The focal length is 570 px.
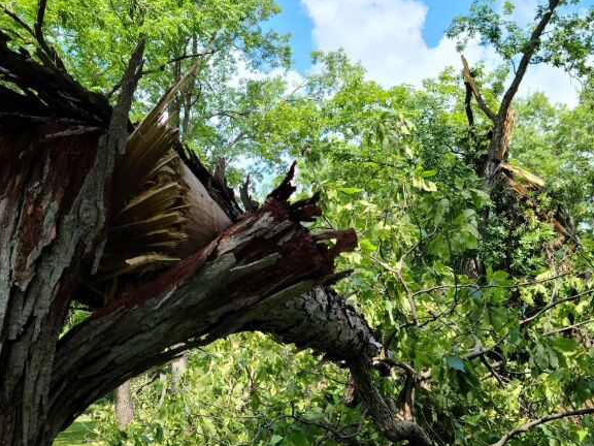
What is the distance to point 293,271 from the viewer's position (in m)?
1.70

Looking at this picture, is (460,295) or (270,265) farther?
(460,295)

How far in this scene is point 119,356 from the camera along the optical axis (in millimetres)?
1501

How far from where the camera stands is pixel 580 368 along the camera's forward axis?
11.7 ft

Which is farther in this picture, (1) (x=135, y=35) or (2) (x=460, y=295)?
(1) (x=135, y=35)

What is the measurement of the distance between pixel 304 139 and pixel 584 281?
14983 millimetres

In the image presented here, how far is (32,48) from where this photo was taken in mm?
9867

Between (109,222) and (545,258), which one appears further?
(545,258)

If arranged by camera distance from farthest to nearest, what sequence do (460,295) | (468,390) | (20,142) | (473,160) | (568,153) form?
(568,153) > (473,160) > (460,295) > (468,390) > (20,142)

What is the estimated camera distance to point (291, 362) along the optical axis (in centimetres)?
450

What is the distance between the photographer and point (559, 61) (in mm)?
17214

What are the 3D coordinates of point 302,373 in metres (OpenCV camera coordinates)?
(0.04, 1.14, 4.28)

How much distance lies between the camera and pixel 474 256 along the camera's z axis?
47.1 feet

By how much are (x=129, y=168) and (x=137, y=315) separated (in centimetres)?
41

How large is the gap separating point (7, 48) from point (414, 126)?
3244 mm

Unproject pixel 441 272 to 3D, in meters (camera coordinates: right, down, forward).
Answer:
(1.12, 0.39, 4.54)

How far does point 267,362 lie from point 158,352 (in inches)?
123

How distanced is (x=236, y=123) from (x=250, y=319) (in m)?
20.3

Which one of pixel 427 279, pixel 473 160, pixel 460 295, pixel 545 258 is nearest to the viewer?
pixel 460 295

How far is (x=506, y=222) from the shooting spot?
15963 mm

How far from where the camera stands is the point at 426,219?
3677 millimetres

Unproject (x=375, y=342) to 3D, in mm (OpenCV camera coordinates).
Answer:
(431, 661, 3165)

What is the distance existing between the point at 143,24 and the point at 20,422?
994 centimetres
